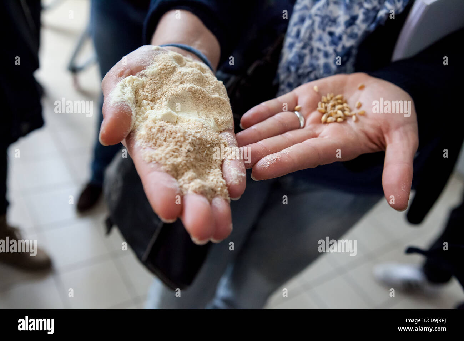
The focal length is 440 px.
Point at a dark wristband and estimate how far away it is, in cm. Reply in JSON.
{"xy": [191, 51], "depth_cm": 50.6}
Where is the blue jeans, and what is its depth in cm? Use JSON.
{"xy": [266, 243], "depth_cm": 68.4}
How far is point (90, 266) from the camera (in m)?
0.89
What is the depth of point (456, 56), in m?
0.54
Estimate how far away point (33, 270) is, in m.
0.84
